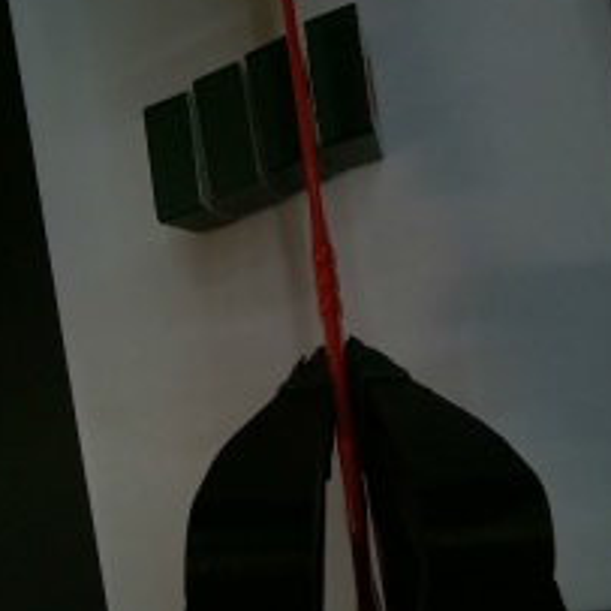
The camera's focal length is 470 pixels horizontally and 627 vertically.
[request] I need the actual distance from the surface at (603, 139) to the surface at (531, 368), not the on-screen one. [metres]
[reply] 0.076 metres
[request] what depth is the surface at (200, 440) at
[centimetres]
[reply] 23.4 centimetres
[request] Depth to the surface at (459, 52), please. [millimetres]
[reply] 204 millimetres
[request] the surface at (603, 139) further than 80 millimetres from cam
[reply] Yes
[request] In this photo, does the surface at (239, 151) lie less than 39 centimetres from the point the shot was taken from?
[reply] Yes
